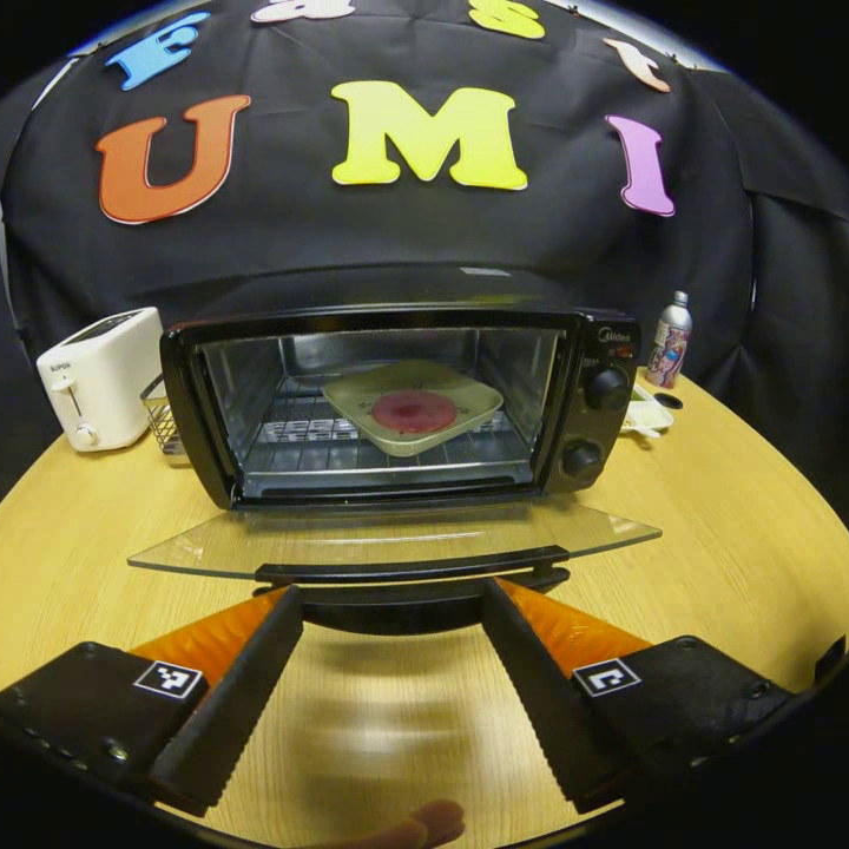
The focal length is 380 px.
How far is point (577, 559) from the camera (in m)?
0.254
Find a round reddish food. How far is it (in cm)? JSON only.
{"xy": [413, 410], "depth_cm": 33.0}
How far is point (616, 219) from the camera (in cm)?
49.0
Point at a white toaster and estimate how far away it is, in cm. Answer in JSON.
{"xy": [98, 369], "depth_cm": 31.5}
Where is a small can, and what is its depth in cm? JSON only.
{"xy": [669, 343], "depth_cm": 44.4}
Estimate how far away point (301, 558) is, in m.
0.267
